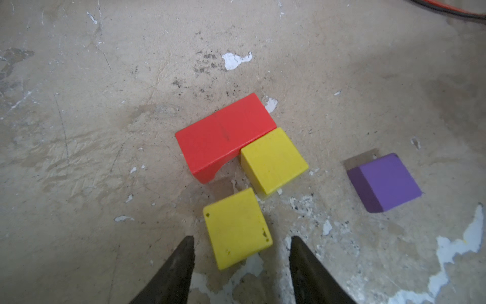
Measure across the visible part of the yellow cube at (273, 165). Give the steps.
Physical size ~ 3.0 cm
Opposite edges: (257, 139), (285, 184)
Size in the image = sqrt((285 - 257)**2 + (184 - 139)**2) = 53 px
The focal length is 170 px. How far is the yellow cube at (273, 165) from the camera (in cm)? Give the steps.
Distance from the camera = focal length * physical size / size in the image = 170 * 3.0 / 53 = 9.6 cm
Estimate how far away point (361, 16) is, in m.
0.190
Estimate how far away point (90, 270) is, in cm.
10.8
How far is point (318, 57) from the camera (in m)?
0.169
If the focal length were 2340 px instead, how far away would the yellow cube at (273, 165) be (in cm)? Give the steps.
Distance from the camera = focal length * physical size / size in the image = 2340 * 3.0 / 53 = 132.5 cm
